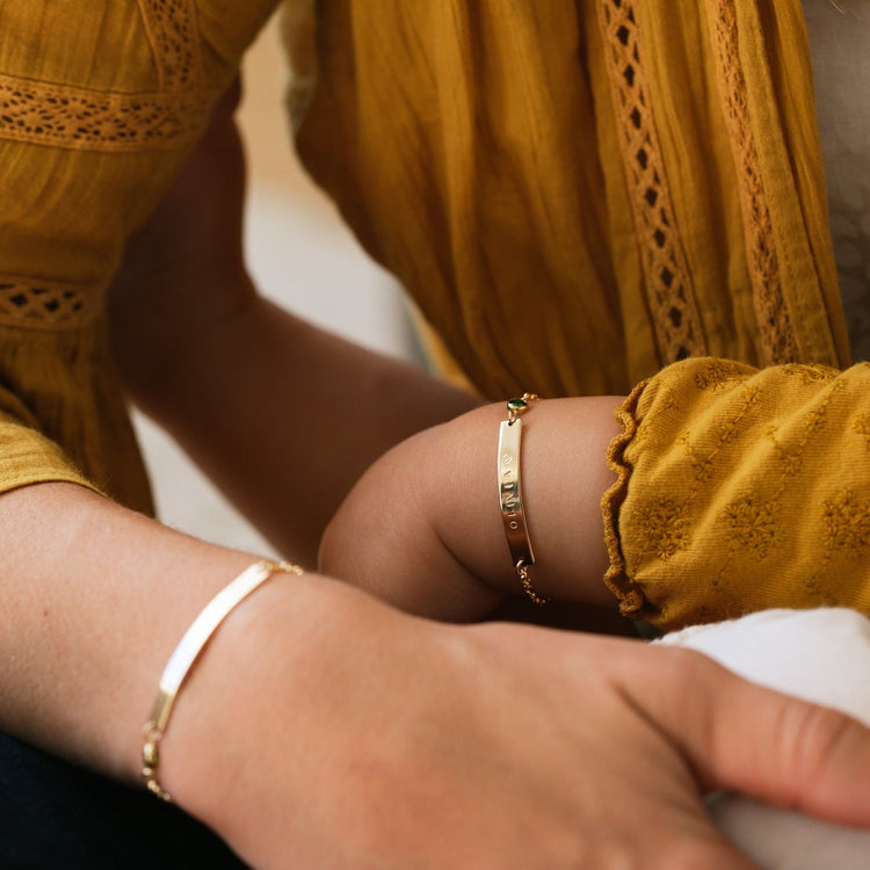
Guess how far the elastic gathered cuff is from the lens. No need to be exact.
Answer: Approximately 340 mm.
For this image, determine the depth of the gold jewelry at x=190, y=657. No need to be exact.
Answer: The camera is 304 mm from the gold jewelry at x=190, y=657.
